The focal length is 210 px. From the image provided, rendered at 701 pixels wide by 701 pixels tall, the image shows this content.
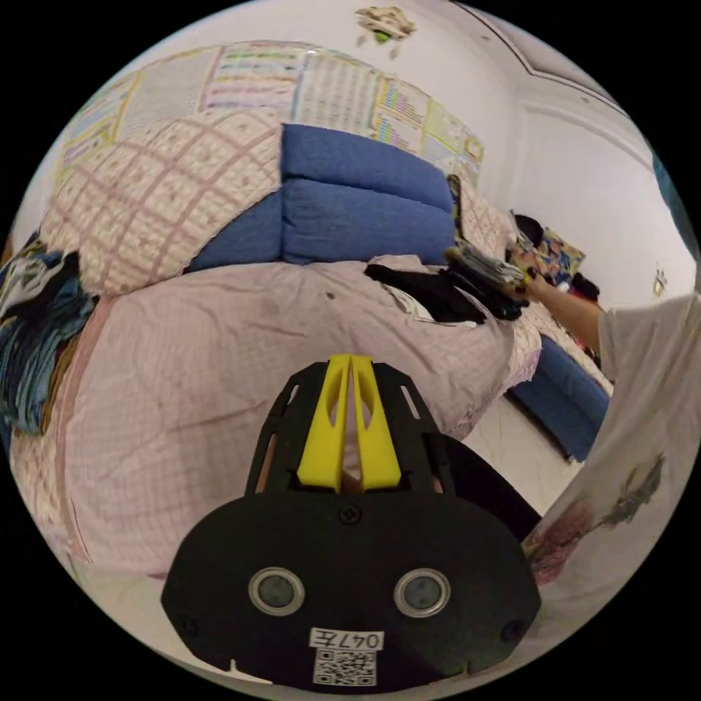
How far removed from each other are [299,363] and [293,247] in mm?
778

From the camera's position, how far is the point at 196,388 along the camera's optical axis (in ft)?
1.210

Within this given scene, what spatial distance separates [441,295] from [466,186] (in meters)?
1.664

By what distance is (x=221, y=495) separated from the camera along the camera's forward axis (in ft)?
0.811

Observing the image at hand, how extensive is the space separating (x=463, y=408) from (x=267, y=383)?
507mm

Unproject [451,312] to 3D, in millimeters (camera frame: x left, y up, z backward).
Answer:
(-413, 190, -805)

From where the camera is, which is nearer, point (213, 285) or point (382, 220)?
point (213, 285)

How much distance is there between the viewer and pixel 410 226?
47.66 inches

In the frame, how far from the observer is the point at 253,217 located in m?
0.761

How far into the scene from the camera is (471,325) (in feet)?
2.748

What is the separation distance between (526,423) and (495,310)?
4.792 ft

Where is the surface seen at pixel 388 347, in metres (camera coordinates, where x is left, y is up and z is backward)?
(-0.099, 0.031, -0.599)

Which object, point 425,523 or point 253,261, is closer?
point 425,523

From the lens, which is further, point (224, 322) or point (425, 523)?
point (224, 322)

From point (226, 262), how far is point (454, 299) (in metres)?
1.112

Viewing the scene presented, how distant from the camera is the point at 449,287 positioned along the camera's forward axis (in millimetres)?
1062

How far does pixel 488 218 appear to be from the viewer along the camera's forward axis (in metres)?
1.675

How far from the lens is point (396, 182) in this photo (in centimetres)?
106.4

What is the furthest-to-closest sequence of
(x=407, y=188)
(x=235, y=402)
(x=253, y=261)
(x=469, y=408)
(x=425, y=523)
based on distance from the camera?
1. (x=407, y=188)
2. (x=253, y=261)
3. (x=469, y=408)
4. (x=235, y=402)
5. (x=425, y=523)

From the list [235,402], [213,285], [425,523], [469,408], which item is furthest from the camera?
[213,285]

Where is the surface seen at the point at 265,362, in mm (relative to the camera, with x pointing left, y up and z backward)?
(216, -12, -471)

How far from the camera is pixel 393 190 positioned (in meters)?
1.085

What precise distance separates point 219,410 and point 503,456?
1.915m
